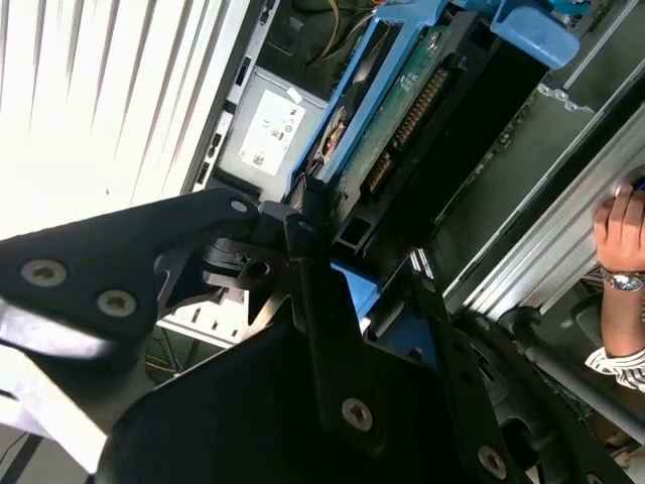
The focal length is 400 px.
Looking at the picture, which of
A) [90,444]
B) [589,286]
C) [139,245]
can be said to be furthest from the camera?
[589,286]

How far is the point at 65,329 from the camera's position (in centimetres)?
6.1

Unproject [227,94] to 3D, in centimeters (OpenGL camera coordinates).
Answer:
(-8.8, 13.7, -37.4)

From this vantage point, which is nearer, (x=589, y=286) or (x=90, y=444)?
(x=90, y=444)

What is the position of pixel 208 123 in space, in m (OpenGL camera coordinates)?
(-0.109, 0.113, -0.386)

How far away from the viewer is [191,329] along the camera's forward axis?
765mm

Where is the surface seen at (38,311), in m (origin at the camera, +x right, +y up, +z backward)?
(-0.043, -0.011, -0.060)

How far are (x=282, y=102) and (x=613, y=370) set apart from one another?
865 mm

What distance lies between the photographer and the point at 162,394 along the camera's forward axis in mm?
61

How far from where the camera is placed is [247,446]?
0.059 metres

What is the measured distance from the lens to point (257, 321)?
0.103 metres

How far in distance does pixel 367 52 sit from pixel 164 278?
0.153 m

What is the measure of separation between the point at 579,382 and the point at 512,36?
0.736m

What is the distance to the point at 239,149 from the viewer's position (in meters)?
0.412

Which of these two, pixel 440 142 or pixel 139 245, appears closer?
pixel 139 245

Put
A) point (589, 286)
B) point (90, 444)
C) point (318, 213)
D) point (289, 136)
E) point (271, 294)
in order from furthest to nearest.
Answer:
point (589, 286)
point (289, 136)
point (318, 213)
point (271, 294)
point (90, 444)

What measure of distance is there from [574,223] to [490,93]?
0.647 meters

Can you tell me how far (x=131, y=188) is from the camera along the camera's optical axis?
24.04 inches

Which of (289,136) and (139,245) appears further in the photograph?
(289,136)

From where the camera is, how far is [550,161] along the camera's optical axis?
41.9 centimetres

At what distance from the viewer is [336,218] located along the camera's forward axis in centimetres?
13.0

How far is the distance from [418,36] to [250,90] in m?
0.282

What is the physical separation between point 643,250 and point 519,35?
0.661 metres
